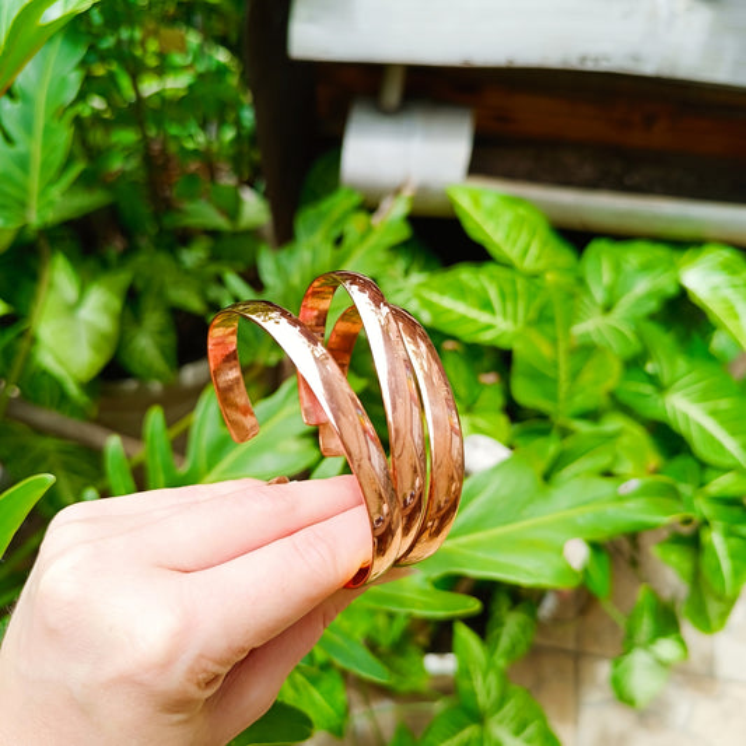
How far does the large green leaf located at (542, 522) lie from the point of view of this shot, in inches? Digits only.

26.9

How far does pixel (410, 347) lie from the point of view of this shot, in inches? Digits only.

19.7

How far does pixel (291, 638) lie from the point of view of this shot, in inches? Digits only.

20.6

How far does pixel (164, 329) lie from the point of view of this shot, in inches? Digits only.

38.3

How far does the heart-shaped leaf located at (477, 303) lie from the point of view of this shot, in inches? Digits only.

30.3

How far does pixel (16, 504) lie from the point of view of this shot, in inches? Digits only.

21.0

